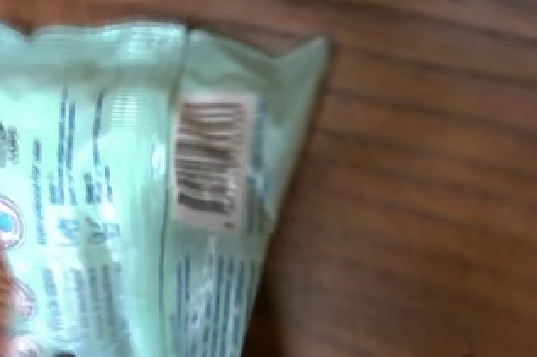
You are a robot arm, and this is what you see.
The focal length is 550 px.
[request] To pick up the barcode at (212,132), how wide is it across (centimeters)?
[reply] roughly 1.7 centimeters
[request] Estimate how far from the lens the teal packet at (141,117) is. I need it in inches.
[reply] It's 4.8 inches away.
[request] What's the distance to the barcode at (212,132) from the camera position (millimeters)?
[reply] 124 millimeters or so.
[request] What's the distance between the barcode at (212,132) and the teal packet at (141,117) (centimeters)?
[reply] I get 1.6 centimeters.
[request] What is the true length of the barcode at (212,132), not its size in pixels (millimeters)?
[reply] About 31 millimeters.
